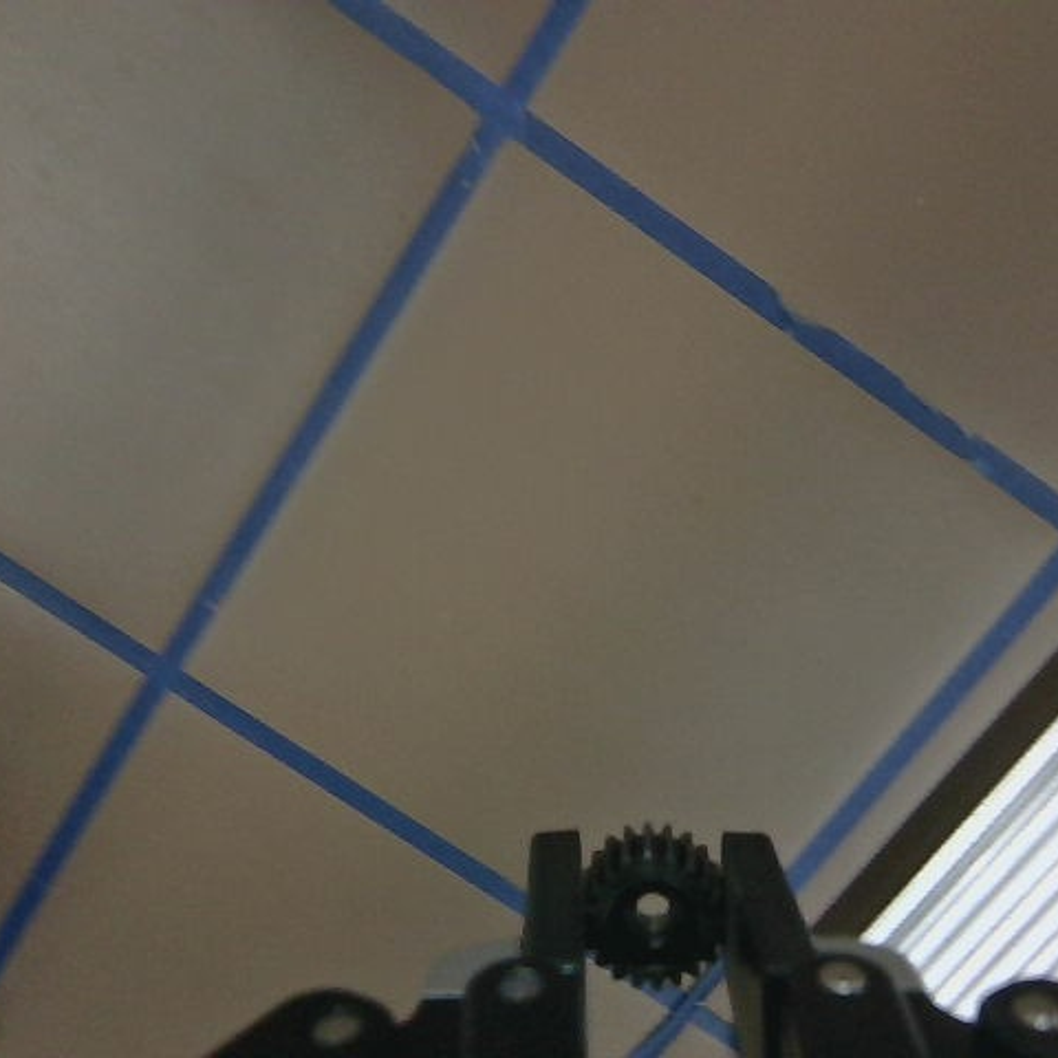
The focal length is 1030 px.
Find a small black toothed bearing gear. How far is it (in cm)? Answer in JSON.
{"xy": [651, 882], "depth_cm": 15.0}
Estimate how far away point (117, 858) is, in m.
0.415
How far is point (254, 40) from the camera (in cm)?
33.5
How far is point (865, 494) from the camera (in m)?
0.356
